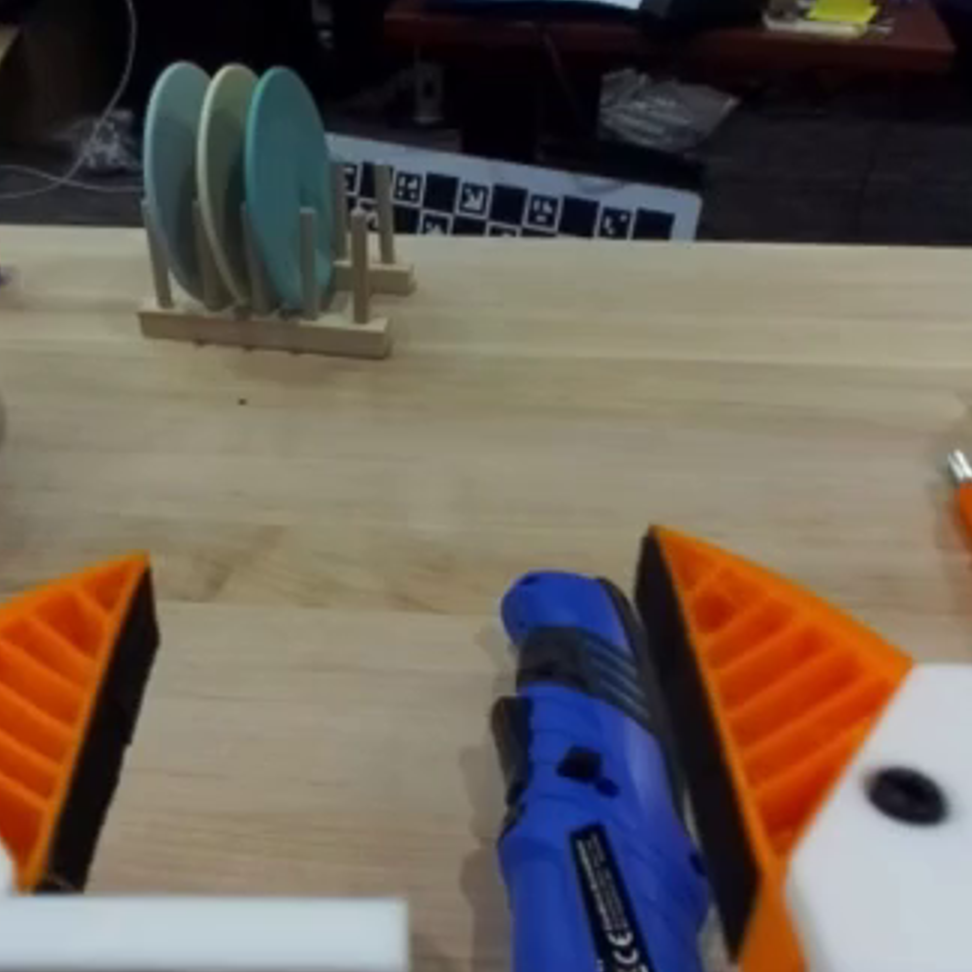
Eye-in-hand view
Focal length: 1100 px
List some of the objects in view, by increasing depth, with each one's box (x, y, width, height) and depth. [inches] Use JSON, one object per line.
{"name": "green round plastic object", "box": [198, 63, 60, 240], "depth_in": 19.7}
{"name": "green round plastic object", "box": [144, 63, 66, 234], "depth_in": 20.0}
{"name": "green round plastic object", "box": [243, 66, 93, 246], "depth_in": 20.0}

